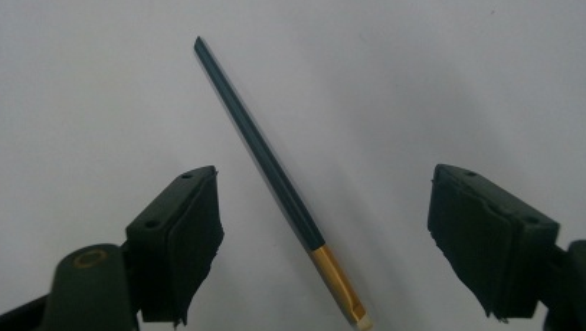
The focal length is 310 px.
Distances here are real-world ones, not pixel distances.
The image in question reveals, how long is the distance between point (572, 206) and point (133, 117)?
0.207m

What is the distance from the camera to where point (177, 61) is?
0.482 ft

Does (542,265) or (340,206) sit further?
(340,206)

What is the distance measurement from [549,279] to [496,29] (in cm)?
12.9

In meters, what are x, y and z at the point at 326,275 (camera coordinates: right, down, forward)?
(0.015, 0.049, 0.138)

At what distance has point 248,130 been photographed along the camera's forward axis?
0.469 feet

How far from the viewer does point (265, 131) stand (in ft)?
0.475

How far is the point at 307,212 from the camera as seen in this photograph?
141 mm

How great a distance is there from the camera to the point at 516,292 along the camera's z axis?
0.064 m

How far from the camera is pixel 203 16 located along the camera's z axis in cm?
14.8

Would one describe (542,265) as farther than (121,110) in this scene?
No

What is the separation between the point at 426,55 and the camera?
146 mm

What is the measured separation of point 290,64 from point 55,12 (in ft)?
0.375

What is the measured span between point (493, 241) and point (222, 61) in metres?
0.128

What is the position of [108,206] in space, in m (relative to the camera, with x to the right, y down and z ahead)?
(-0.084, 0.019, 0.144)

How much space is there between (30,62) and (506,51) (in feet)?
0.735

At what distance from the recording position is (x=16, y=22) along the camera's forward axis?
0.488 ft

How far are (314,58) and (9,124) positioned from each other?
0.477ft

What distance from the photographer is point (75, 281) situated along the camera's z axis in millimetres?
55

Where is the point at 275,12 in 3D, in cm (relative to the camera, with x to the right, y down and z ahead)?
(-0.8, -7.3, 14.8)

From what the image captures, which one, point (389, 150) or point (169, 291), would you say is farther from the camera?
point (389, 150)
